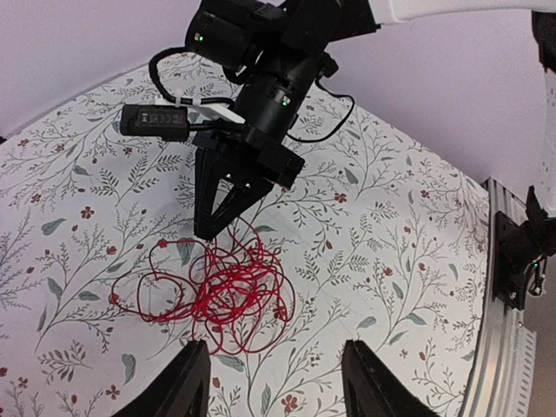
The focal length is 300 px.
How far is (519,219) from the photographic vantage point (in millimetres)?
469

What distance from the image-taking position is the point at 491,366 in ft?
0.87

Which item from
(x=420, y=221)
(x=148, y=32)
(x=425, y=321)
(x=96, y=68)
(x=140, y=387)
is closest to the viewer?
(x=140, y=387)

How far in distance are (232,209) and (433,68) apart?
0.49 m

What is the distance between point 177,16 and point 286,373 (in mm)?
667

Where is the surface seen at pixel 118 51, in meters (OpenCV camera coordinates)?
(-0.301, -0.293, 0.463)

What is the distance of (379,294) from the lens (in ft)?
1.01

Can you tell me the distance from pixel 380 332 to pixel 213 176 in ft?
0.75

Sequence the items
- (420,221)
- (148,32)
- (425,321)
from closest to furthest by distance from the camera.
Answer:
(425,321)
(420,221)
(148,32)

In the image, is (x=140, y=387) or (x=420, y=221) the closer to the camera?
(x=140, y=387)

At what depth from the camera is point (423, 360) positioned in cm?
26.5

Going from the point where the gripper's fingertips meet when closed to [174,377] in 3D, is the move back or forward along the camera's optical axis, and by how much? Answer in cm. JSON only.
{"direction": "back", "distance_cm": 2.6}

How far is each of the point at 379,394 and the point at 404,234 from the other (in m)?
0.34

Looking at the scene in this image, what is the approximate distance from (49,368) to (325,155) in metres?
0.43

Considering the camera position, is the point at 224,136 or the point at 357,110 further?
the point at 357,110

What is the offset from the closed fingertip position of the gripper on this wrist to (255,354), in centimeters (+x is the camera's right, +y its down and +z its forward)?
(-1.8, 8.3, 14.9)

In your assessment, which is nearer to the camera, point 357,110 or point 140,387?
point 140,387

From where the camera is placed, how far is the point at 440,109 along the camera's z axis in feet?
1.70

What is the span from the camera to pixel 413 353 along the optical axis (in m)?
0.27

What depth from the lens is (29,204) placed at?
0.27 meters

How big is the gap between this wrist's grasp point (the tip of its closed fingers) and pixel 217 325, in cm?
17.7

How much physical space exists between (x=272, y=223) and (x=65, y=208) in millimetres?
246

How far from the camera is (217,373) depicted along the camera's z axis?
0.736ft

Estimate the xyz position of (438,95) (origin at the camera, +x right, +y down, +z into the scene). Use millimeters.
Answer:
(326, -219, 504)

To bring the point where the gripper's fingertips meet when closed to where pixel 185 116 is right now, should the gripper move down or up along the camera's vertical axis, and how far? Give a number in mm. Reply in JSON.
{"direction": "up", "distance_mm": 117}

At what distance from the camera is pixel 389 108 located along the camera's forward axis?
57.8cm

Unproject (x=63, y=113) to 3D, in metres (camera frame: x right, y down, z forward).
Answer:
(-0.340, -0.146, 0.378)
